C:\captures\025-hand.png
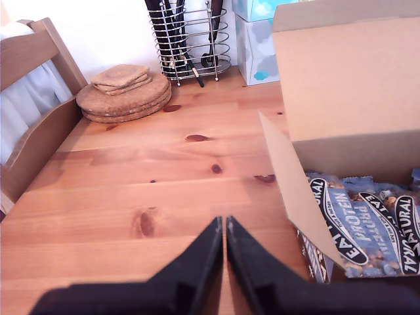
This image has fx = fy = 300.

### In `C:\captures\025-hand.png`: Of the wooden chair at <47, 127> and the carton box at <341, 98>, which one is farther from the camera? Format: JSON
{"estimate": "wooden chair"}

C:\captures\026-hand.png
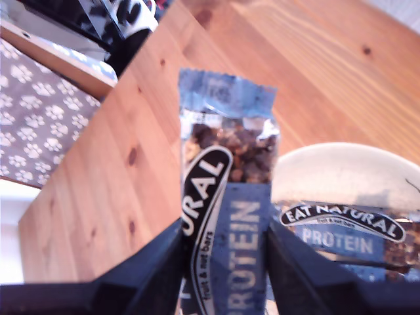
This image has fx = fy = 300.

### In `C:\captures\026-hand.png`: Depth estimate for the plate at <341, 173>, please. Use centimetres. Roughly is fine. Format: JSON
{"estimate_cm": 25}

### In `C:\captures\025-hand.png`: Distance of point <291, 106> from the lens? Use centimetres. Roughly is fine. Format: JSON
{"estimate_cm": 29}

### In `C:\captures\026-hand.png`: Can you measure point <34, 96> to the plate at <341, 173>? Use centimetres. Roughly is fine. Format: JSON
{"estimate_cm": 55}

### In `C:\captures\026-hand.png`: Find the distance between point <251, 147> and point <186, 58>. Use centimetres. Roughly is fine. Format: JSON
{"estimate_cm": 36}

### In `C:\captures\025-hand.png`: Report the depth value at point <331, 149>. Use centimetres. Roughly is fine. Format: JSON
{"estimate_cm": 29}

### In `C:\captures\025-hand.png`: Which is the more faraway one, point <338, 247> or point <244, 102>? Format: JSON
{"estimate": "point <244, 102>"}

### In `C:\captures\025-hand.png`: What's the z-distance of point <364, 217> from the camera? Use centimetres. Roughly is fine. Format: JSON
{"estimate_cm": 25}

